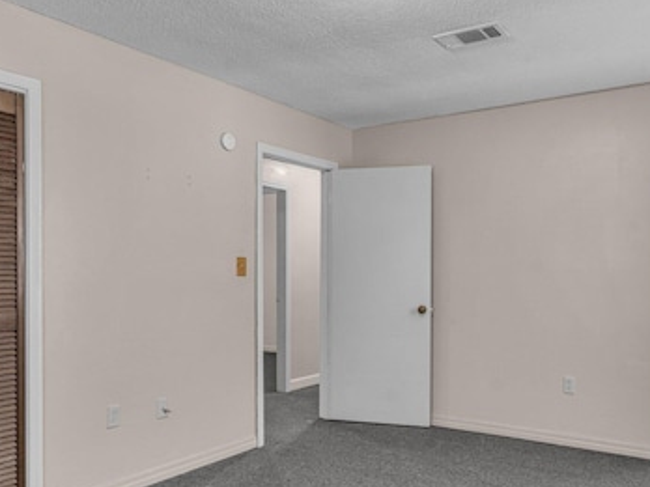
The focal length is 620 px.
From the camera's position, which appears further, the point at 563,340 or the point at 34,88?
the point at 563,340

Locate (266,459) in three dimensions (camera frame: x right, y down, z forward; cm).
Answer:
(-36, 133, 371)

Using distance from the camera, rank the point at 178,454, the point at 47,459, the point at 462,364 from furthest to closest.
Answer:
the point at 462,364 → the point at 178,454 → the point at 47,459

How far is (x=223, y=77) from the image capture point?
12.7ft

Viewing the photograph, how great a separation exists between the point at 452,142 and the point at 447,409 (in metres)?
1.97

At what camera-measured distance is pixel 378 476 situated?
3355 mm

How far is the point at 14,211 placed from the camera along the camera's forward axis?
2886mm

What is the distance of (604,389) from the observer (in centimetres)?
376

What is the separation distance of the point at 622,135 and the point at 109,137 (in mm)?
3017

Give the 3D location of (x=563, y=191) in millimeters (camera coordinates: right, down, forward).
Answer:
(1594, -345, 4033)

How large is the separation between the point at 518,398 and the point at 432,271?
1113mm

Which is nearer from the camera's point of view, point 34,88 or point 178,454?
point 34,88

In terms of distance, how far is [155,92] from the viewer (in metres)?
3.54

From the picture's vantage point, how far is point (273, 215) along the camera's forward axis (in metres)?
6.75

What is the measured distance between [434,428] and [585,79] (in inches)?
101

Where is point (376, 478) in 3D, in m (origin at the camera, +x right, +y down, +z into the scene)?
(0.29, 1.31, 3.32)

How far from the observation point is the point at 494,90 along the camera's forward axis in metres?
3.99

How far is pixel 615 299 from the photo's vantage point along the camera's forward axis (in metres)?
3.78

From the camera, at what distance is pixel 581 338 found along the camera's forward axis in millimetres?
3883

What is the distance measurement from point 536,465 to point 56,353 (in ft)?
8.82

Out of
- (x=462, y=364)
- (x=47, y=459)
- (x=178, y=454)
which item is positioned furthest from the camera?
(x=462, y=364)

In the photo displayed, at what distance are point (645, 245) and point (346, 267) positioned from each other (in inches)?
83.6

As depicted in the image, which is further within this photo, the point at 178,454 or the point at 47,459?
the point at 178,454
